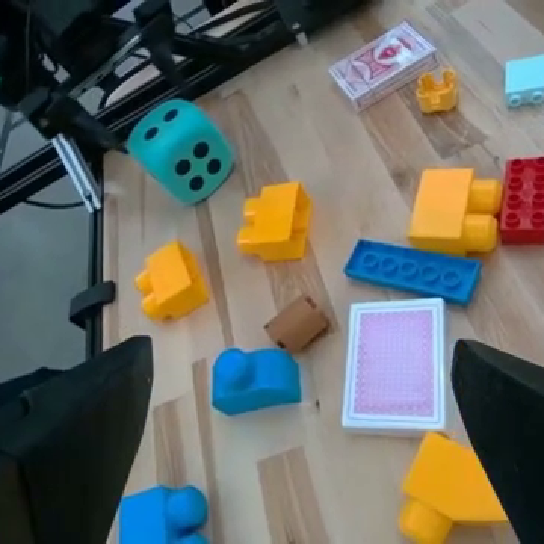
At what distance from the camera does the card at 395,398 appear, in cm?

31.9 cm

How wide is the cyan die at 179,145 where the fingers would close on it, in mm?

106 mm

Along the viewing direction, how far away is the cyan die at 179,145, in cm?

48.7 cm

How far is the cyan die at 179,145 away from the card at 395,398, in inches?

12.4 in

